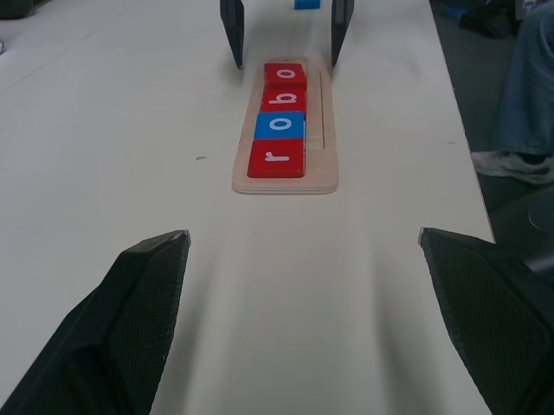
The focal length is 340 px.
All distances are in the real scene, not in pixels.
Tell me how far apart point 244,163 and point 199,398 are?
123 mm

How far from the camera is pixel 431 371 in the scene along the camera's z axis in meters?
0.121

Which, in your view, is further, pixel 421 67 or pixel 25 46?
pixel 25 46

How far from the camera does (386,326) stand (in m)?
0.133

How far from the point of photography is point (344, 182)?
18.8 cm

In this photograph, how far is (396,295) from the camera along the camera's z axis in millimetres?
141

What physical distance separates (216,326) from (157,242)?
62 millimetres

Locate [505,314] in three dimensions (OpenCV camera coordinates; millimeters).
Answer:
(45, 21, 67)

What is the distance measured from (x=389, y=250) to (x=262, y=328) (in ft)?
0.222

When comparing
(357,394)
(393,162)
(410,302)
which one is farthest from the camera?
(393,162)

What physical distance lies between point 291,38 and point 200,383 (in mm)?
299

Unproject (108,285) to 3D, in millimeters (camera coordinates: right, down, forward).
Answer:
(-34, 16, 67)

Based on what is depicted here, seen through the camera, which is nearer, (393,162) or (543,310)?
(543,310)

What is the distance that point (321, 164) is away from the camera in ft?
0.637

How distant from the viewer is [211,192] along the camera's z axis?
0.188 meters

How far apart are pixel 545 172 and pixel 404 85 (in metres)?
1.122

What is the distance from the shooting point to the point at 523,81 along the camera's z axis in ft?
3.081

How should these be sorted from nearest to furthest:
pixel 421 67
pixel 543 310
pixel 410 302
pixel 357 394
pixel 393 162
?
pixel 543 310 < pixel 357 394 < pixel 410 302 < pixel 393 162 < pixel 421 67

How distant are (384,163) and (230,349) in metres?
0.132

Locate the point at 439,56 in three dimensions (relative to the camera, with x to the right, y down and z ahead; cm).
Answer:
(13.4, -12.7, 28.0)

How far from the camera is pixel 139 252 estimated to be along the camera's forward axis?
78 mm

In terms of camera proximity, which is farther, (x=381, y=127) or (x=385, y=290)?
(x=381, y=127)

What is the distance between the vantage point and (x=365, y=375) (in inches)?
4.78
